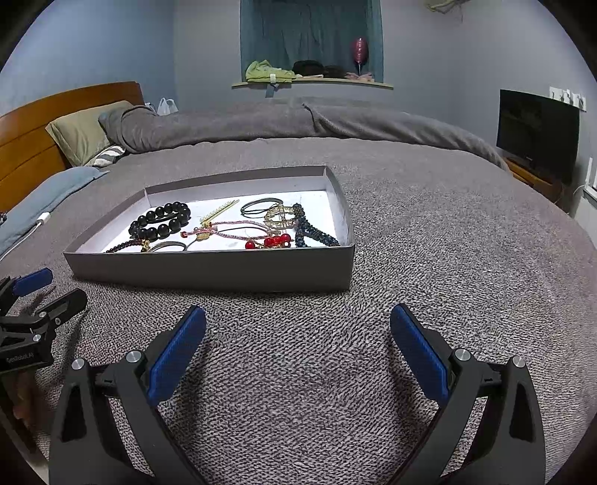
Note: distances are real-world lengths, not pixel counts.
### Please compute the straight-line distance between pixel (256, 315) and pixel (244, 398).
Around 5.3 cm

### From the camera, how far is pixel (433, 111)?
Around 181.7 cm

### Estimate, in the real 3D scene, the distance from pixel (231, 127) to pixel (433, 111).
Around 224.8 cm

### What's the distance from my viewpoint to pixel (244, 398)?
Around 9.6 cm

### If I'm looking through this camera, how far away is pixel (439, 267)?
Around 15.8 cm

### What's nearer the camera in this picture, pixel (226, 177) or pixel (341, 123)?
Pixel (226, 177)

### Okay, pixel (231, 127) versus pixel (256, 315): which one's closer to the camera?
Pixel (256, 315)

